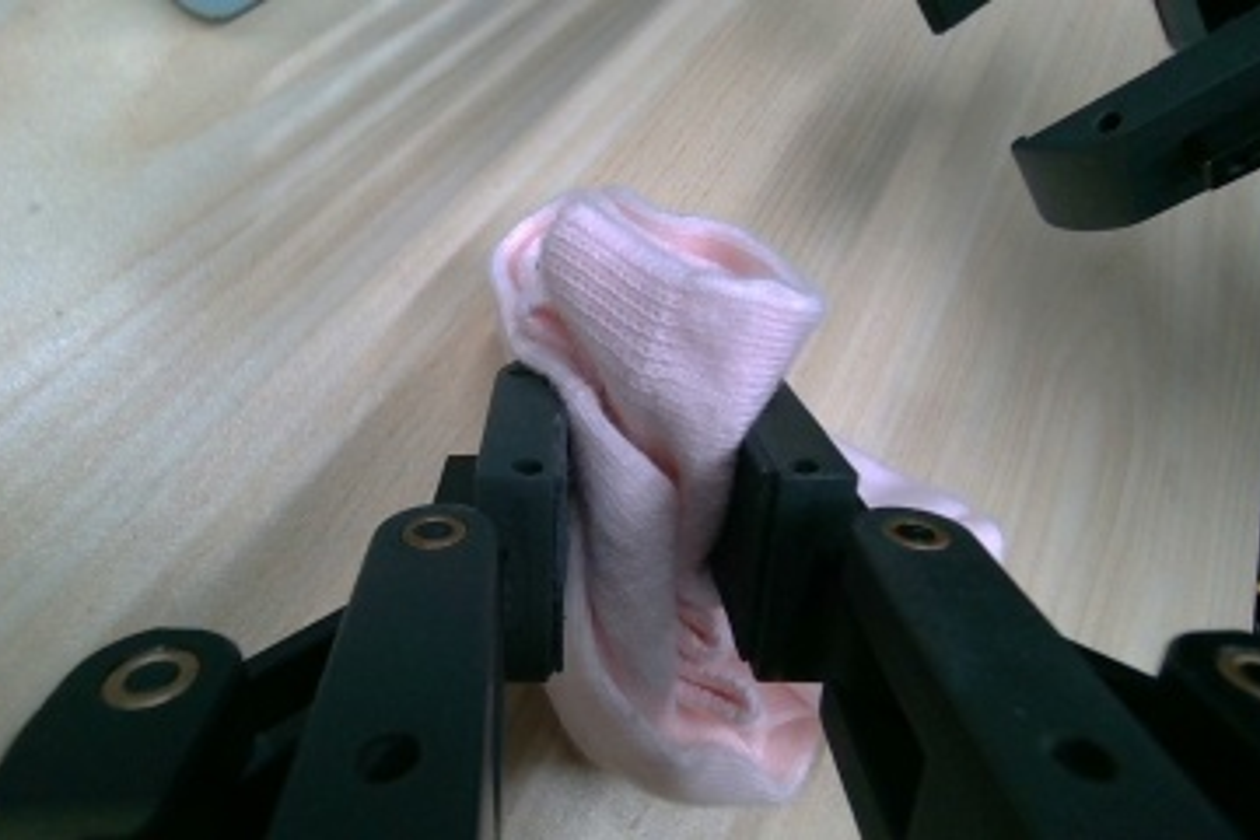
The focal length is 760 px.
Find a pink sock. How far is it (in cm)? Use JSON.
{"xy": [659, 313], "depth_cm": 8.3}
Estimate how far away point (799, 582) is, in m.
0.077
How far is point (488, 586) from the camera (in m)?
0.061
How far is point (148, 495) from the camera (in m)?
0.099
